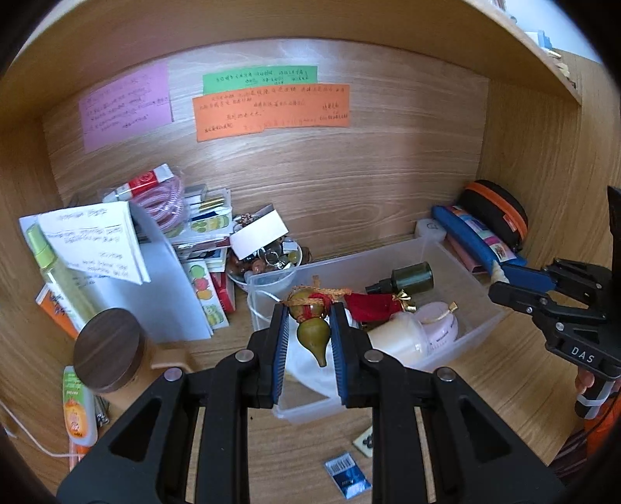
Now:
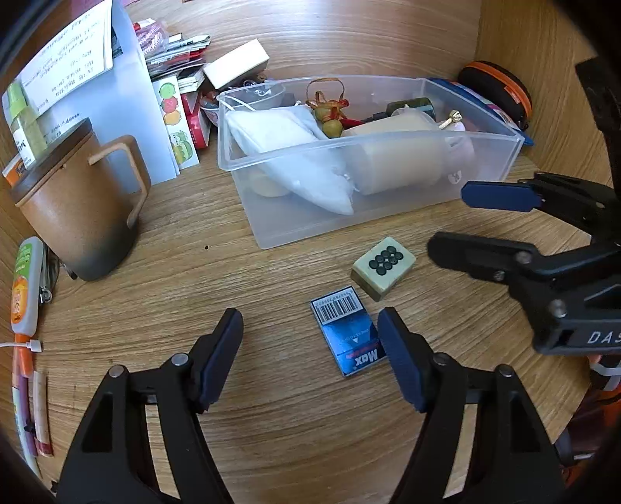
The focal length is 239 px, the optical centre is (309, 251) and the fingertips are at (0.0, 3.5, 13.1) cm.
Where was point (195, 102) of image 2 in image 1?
[222, 275]
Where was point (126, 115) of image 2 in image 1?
[164, 299]
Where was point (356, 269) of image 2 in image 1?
[355, 443]
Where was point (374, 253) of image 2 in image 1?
[366, 435]
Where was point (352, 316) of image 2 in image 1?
[350, 470]
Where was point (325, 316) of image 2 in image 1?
[333, 471]
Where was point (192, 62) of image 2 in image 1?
[218, 247]
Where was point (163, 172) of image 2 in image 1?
[199, 334]
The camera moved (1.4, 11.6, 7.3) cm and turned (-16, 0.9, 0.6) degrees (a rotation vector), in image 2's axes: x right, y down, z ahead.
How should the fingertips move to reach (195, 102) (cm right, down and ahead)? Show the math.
In image 1: (222, 275)
Lens distortion: too large to triangulate
Estimated depth ≈ 20.3 cm
Right of the camera ≈ -12.5 cm
Down from the camera ≈ -16.4 cm
From the fingertips = (right, down, depth) − fingertips = (-12.5, -16.4, 20.3) − (0.0, 3.5, 13.1) = (-12.5, -19.9, 7.2) cm
Would the fingertips close on that exact spot? no
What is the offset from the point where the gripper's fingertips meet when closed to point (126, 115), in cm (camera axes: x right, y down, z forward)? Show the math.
In image 1: (164, 299)
Lens distortion: too large to triangulate
Estimated depth ≈ 15.4 cm
Right of the camera ≈ -18.2 cm
Down from the camera ≈ -13.5 cm
From the fingertips = (right, down, depth) − fingertips = (-18.2, -13.5, 15.4) − (0.0, 3.5, 13.1) = (-18.2, -17.0, 2.3) cm
Would the fingertips close on that exact spot? no
